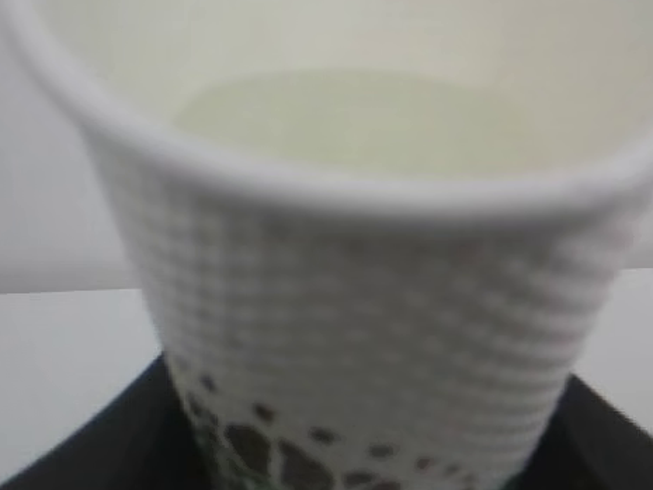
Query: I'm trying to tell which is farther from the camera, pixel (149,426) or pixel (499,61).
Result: pixel (499,61)
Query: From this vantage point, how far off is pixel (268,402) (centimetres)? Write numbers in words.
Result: seven centimetres
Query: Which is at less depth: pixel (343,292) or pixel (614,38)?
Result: pixel (343,292)
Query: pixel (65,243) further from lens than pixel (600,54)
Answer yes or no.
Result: yes
